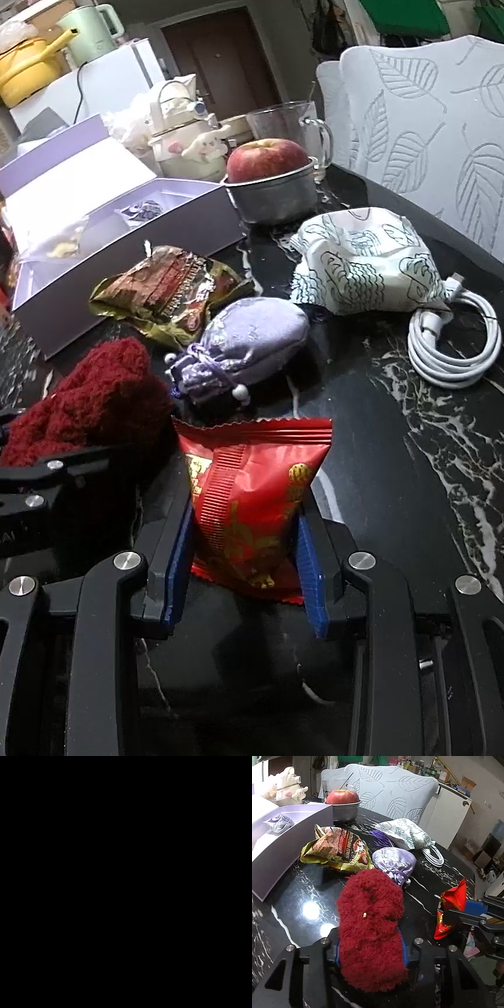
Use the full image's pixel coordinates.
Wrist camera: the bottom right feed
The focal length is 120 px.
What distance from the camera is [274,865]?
12.2 cm

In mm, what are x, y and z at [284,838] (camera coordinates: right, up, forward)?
(-134, 65, 124)

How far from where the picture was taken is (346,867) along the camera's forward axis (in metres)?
0.150

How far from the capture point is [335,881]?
15.4 centimetres

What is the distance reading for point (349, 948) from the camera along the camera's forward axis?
0.065 m

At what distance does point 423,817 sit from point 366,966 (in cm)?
164.8

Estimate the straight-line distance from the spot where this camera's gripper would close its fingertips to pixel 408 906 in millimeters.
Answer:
54

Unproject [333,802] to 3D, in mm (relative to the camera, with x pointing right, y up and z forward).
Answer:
(-96, 178, 209)

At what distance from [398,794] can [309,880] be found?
1.509 feet

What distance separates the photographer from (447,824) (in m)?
1.180

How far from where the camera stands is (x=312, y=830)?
0.593ft

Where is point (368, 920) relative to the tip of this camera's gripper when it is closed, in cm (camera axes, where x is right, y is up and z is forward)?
(0.2, 1.4, -4.9)

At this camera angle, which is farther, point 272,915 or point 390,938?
point 272,915

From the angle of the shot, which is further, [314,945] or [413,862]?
[413,862]

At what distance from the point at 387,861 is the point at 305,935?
0.136 meters

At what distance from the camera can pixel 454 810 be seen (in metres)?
1.000

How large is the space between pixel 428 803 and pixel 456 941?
61.23 inches

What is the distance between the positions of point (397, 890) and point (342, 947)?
0.063 metres

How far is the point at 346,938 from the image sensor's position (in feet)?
0.232

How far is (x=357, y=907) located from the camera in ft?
0.284

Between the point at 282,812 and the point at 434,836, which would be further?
the point at 434,836

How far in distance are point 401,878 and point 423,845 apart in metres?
0.119

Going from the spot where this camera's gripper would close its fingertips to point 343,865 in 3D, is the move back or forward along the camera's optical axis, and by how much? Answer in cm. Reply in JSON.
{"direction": "forward", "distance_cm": 2.1}

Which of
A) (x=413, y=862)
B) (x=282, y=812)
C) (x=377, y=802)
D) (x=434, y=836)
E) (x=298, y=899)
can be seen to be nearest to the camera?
(x=298, y=899)

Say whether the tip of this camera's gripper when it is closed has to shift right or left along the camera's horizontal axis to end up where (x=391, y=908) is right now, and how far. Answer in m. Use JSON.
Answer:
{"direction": "right", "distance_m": 0.019}

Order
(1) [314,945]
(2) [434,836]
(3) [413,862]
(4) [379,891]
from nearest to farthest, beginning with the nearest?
(1) [314,945] → (4) [379,891] → (3) [413,862] → (2) [434,836]

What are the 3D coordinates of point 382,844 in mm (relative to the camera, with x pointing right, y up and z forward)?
(10, 73, 223)
